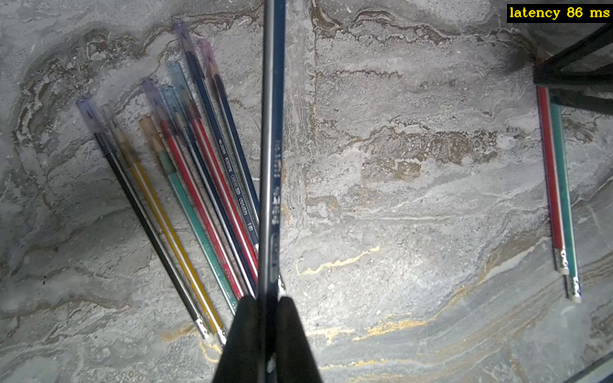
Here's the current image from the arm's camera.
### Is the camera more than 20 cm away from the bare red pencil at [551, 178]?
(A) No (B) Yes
(B)

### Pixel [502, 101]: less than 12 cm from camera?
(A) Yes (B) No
(B)

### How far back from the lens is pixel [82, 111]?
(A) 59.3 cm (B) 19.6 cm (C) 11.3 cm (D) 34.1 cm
(B)

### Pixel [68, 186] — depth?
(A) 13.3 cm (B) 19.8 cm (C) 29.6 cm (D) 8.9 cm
(B)

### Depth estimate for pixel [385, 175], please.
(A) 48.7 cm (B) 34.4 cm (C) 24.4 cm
(C)

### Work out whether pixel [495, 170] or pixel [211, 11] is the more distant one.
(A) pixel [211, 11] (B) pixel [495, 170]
(B)

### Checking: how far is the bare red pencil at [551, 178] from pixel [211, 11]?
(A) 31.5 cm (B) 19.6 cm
(A)

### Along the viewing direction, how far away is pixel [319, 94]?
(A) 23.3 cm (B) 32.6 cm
(A)

